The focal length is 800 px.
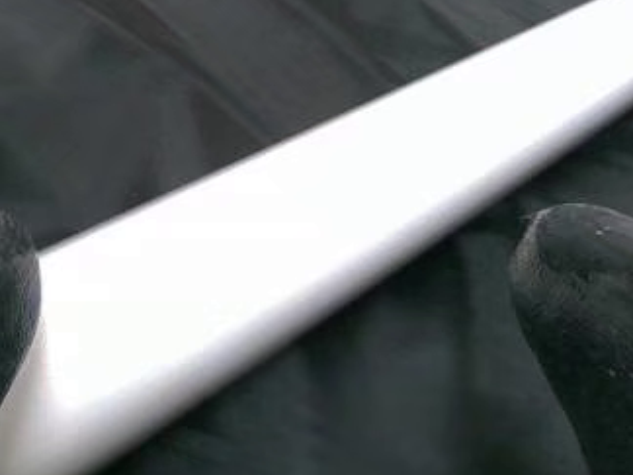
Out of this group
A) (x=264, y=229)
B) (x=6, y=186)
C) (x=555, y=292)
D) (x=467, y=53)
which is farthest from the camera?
(x=467, y=53)

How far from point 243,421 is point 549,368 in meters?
0.048

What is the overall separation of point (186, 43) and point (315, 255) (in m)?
0.114

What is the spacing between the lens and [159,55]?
20.7cm

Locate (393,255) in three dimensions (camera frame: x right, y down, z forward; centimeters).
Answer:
(1.2, 0.3, 13.2)

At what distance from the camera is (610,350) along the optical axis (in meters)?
0.084

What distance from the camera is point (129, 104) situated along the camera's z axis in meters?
0.188

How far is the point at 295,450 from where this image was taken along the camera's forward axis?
0.391ft

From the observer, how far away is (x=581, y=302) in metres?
0.089

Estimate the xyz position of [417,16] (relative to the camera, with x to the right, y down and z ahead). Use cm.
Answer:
(2.9, -6.5, 23.3)

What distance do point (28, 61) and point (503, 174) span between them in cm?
12.9

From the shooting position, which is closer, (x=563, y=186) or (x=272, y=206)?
(x=272, y=206)

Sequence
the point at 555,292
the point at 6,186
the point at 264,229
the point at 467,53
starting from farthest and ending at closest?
the point at 467,53
the point at 6,186
the point at 264,229
the point at 555,292

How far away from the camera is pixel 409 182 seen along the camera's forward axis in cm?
13.7

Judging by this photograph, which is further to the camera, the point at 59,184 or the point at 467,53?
the point at 467,53

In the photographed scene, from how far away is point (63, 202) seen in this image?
16.0 cm

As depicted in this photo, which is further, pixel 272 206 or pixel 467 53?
pixel 467 53

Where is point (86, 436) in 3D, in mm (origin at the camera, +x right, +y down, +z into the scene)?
(-29, 26, 99)

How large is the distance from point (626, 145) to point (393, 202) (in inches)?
3.21

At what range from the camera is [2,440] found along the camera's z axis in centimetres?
9.4

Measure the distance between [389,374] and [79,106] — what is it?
104 millimetres

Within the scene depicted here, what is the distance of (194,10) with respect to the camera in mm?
228

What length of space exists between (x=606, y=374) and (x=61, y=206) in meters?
0.112
